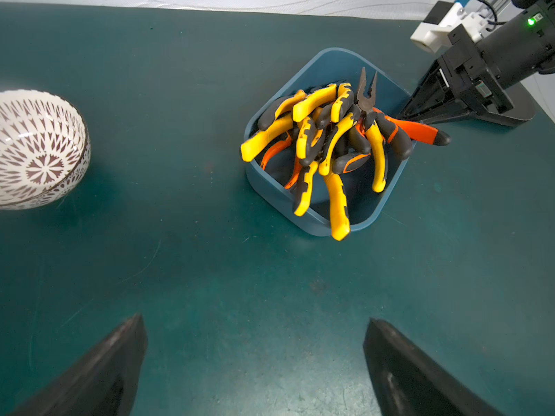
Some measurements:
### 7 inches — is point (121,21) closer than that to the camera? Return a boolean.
false

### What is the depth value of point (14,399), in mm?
171 millimetres

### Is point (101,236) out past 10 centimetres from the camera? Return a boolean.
true

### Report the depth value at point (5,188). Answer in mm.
198 millimetres

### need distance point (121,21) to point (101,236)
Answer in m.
0.322 metres

